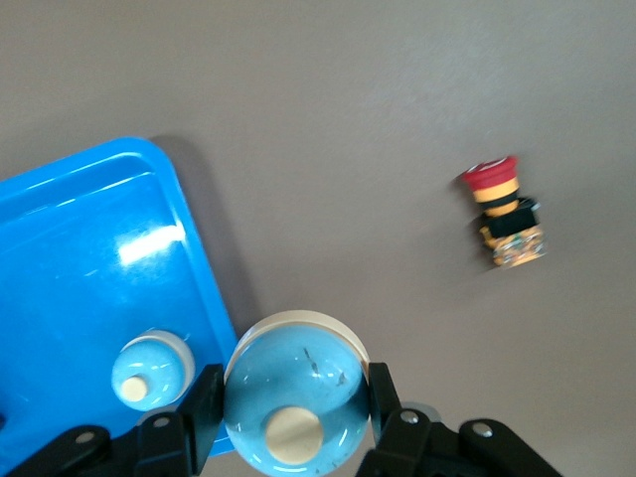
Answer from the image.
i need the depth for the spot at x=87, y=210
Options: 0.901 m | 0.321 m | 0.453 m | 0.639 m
0.321 m
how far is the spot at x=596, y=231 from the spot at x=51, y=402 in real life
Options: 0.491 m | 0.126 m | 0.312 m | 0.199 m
0.491 m
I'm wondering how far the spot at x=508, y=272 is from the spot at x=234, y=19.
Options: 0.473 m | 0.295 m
0.295 m
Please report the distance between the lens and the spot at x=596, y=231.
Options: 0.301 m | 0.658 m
0.301 m
